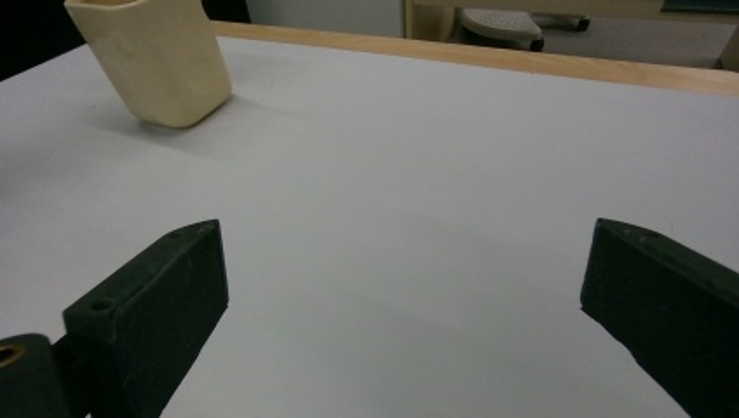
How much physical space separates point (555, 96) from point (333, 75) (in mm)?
217

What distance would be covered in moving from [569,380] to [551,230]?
90 mm

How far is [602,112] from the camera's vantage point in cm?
31.0

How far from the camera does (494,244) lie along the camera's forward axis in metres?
0.224

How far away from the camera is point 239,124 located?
348 millimetres

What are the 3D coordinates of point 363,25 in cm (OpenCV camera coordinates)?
(-2.1, -72.2, 148.4)

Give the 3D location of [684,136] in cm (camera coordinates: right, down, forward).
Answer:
(23.4, -5.3, 27.8)

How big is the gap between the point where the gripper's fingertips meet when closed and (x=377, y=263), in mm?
113

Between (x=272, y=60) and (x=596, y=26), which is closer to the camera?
(x=272, y=60)

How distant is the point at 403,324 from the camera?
194mm

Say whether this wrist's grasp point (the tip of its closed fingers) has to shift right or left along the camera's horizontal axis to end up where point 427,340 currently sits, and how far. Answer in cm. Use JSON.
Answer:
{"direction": "right", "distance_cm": 2.0}

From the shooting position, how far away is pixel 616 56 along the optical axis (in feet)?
5.183

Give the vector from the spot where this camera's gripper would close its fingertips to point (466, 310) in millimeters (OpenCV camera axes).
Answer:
(42, 46, 83)

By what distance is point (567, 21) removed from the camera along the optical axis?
72.71 inches

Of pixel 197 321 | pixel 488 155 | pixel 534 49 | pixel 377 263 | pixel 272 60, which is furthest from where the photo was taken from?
pixel 534 49

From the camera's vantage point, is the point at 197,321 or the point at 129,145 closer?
the point at 197,321

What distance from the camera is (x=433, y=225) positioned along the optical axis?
0.239 metres

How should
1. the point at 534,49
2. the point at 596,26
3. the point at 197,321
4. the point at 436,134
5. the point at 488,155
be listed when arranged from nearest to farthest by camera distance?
the point at 197,321, the point at 488,155, the point at 436,134, the point at 534,49, the point at 596,26

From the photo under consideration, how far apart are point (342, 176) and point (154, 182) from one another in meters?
0.151

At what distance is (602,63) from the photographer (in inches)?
16.05

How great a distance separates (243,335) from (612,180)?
0.824 feet

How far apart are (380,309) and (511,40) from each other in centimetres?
183.9

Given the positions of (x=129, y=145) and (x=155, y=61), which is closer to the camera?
(x=155, y=61)

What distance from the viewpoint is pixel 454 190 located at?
26.0 centimetres

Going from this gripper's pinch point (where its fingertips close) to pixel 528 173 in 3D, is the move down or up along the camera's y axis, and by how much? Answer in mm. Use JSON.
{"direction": "up", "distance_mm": 31}

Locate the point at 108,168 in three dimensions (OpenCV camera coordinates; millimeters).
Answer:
(-219, -34, 317)
